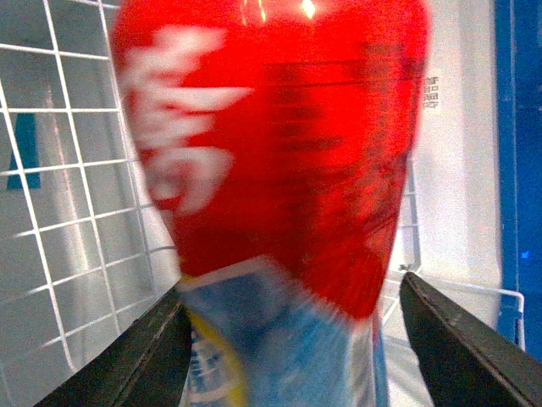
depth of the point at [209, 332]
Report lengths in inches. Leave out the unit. 3.1
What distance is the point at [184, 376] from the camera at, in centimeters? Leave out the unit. 8.0
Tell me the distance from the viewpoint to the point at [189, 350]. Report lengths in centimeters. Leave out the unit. 8.0
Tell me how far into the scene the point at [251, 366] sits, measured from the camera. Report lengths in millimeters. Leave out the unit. 75
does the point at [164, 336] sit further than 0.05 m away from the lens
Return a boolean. True
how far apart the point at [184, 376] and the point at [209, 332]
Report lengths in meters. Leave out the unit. 0.013
